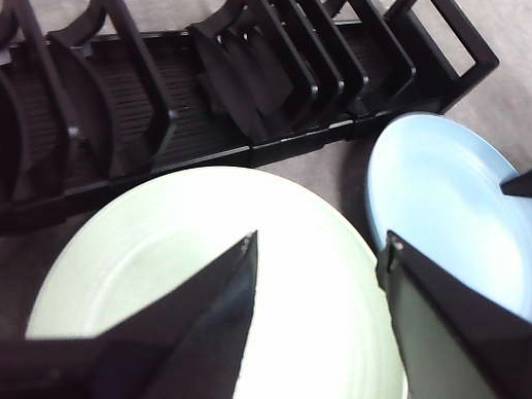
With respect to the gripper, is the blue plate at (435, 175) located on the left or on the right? Right.
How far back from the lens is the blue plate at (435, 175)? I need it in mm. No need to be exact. ~418mm.
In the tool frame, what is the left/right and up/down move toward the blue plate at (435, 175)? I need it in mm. Right: 102mm; down: 93mm.
